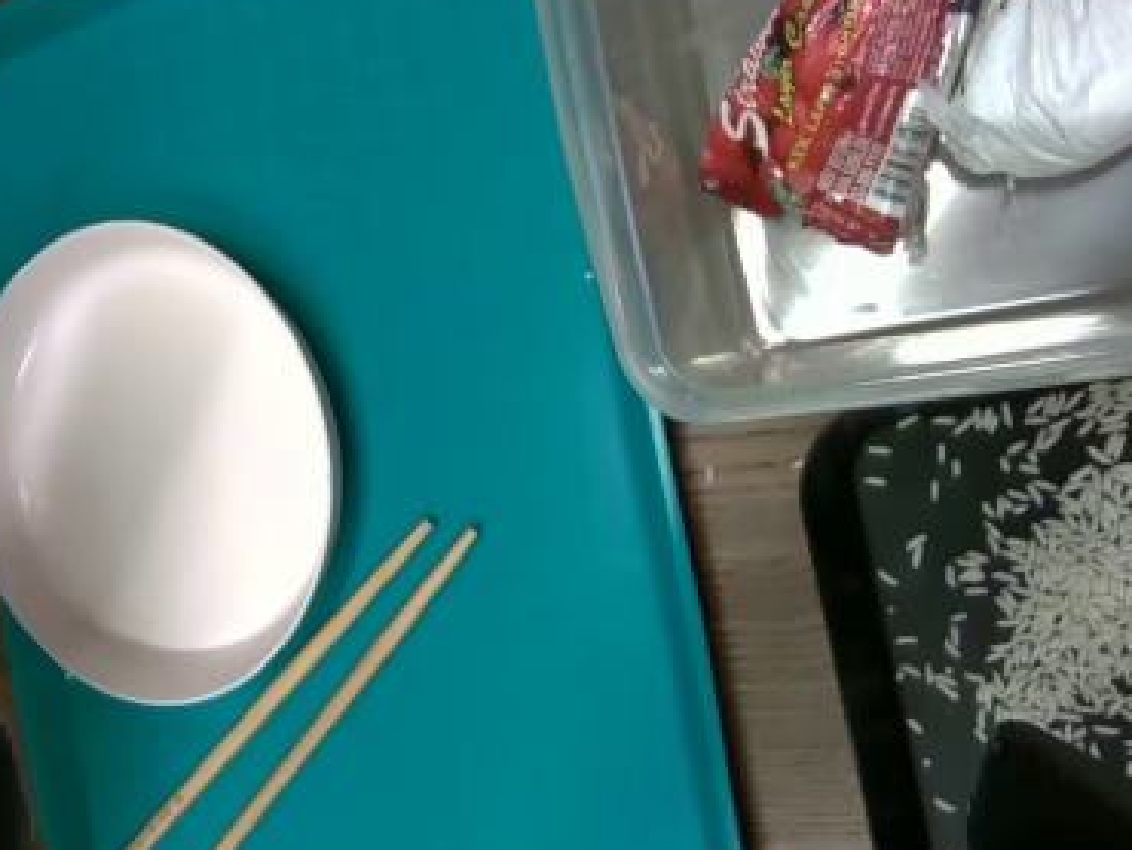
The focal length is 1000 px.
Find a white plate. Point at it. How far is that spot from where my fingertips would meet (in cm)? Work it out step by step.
Where the fingertips would meet: at (491, 773), depth ~ 9.5 cm
White plate: at (151, 454), depth ~ 40.4 cm
Ahead = object depth - fingertip depth = 40.4 - 9.5 = 30.9 cm
Right of the fingertips ~ -13.9 cm
Down from the fingertips ~ -1.6 cm
Total distance = sqrt(ahead**2 + right**2 + down**2) = sqrt(30.9**2 + (-13.9)**2 + (-1.6)**2) = 33.9 cm
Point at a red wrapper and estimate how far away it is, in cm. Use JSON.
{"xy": [818, 142], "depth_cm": 27.1}
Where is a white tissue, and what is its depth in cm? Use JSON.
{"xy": [1102, 44], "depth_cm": 22.5}
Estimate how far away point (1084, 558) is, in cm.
26.9
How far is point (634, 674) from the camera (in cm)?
32.8
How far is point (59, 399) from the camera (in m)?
0.423
